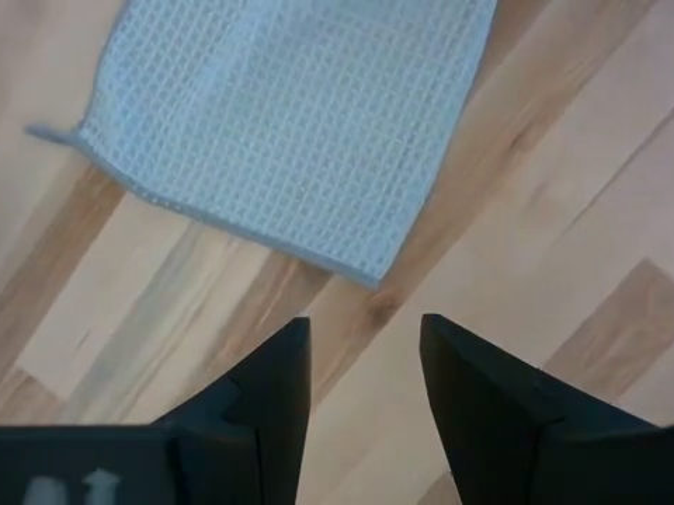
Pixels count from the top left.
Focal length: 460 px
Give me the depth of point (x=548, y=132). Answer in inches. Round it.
The depth of point (x=548, y=132) is 10 inches.
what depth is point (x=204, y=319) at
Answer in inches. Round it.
In camera coordinates, point (x=204, y=319) has a depth of 11 inches.
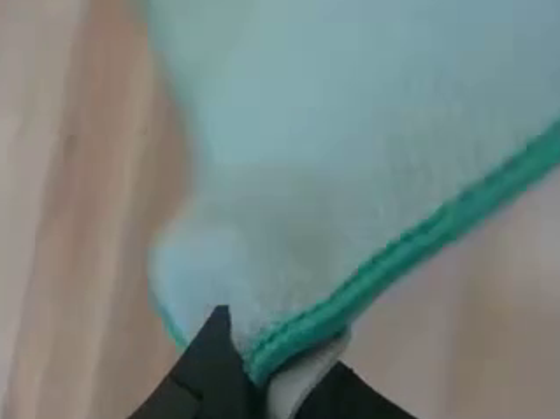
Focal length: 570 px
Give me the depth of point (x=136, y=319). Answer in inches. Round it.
The depth of point (x=136, y=319) is 9 inches.
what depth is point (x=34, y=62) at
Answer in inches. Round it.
In camera coordinates, point (x=34, y=62) has a depth of 10 inches.
